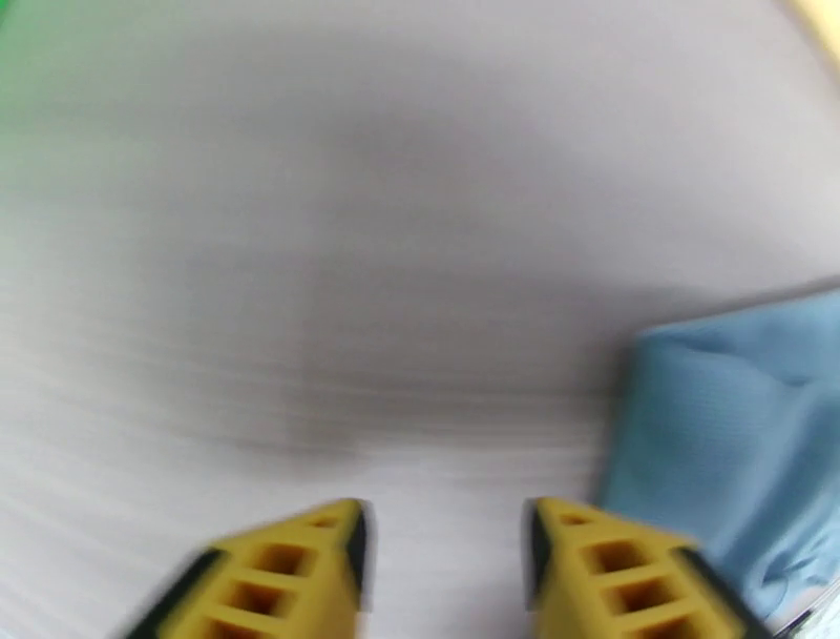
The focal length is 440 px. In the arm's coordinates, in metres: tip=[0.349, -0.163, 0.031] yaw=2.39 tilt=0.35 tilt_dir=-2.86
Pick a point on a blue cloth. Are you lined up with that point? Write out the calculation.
Blue cloth: at (765, 473)
Spot straight below the gripper: (424, 477)
Gap right in the image ≈ 0.152 m
Gap up in the image ≈ -0.031 m
Image right, in the arm's axes = (cos(yaw), sin(yaw)) = (cos(2.39), sin(2.39)) = (-0.731, 0.683)
Image up, in the arm's axes = (-sin(yaw), cos(yaw)) = (-0.683, -0.731)
Move = gap right · image right + gap up · image up = 0.152 · (-0.731, 0.683) + (-0.031) · (-0.683, -0.731) = (-0.090, 0.126) m
New position = tip + move = (0.349, -0.163) + (-0.090, 0.126) = (0.259, -0.037) m
Distance to move = √((-0.090)² + 0.126²) = 0.155 m
Lined up (within 0.02 m)? 0.155 ≥ 0.02, so no
